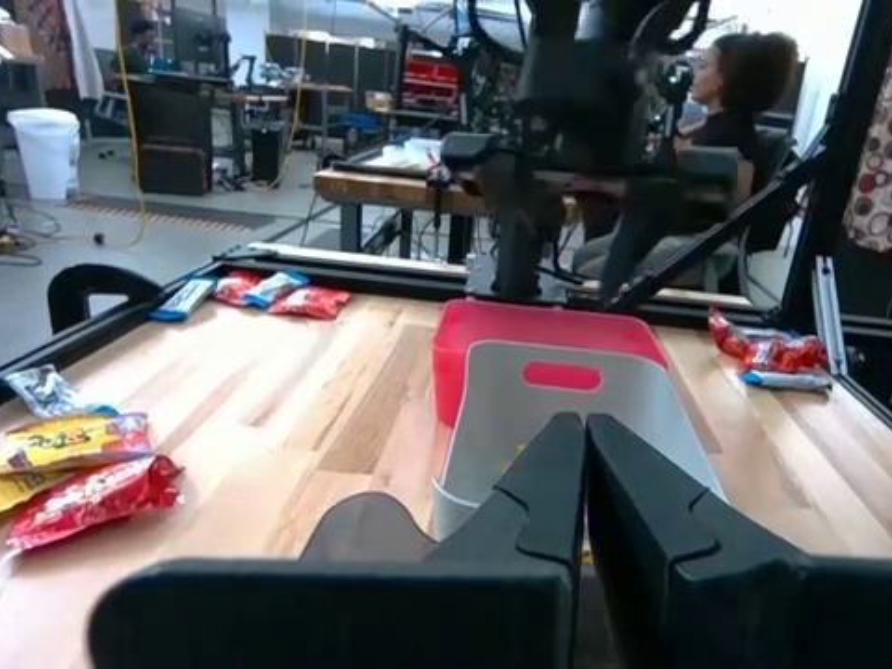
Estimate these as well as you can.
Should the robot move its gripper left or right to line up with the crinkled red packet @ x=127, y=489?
left
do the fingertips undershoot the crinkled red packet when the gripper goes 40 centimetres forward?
nope
